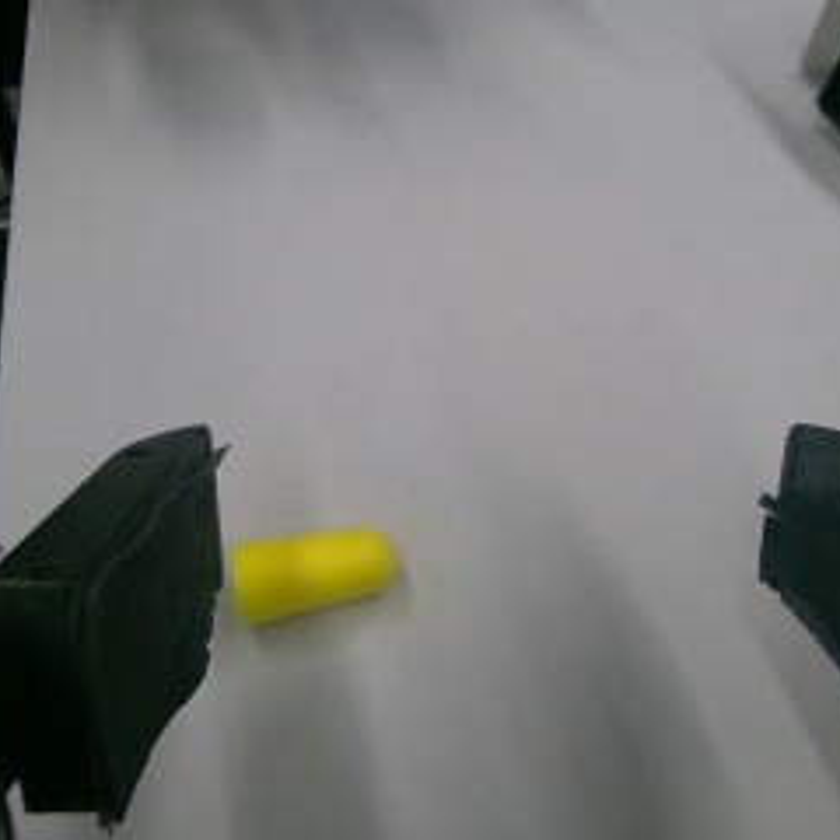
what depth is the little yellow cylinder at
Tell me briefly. Measured from the camera, the little yellow cylinder is 11.2 centimetres away.
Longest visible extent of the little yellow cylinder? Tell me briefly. The span of the little yellow cylinder along its longest direction is 2.3 centimetres.
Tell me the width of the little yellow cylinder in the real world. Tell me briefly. To fit around the little yellow cylinder, the fingers should spread 1.1 centimetres.
